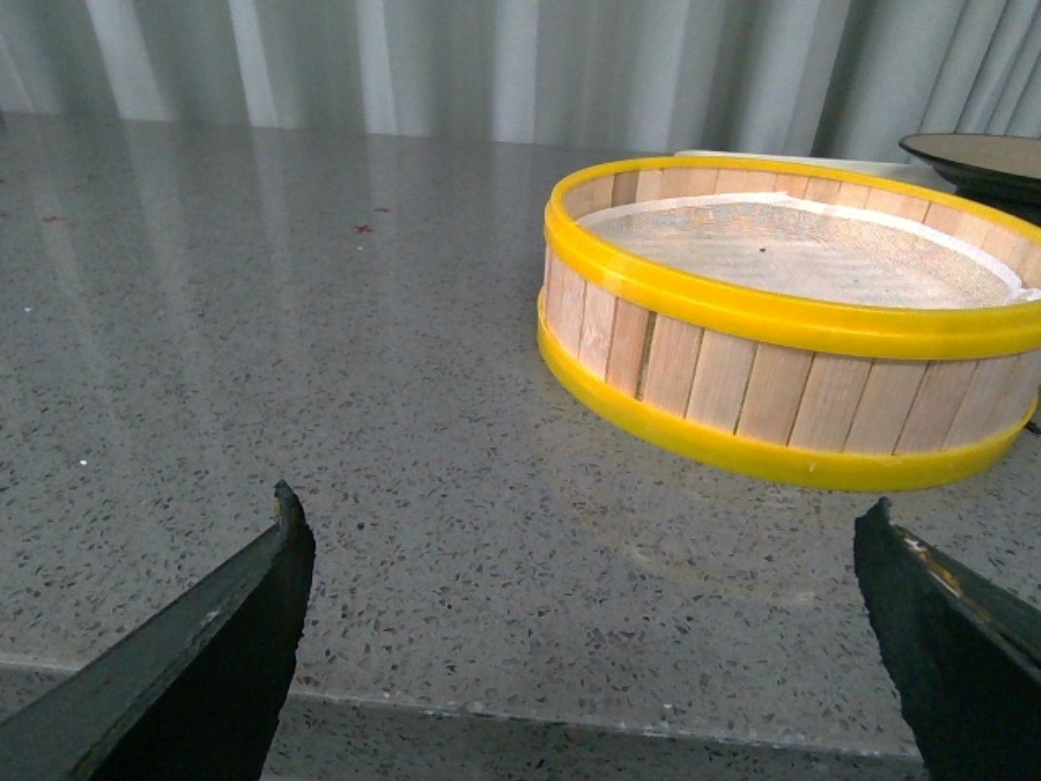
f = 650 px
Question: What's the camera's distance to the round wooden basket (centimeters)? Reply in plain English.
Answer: Approximately 21.2 centimeters.

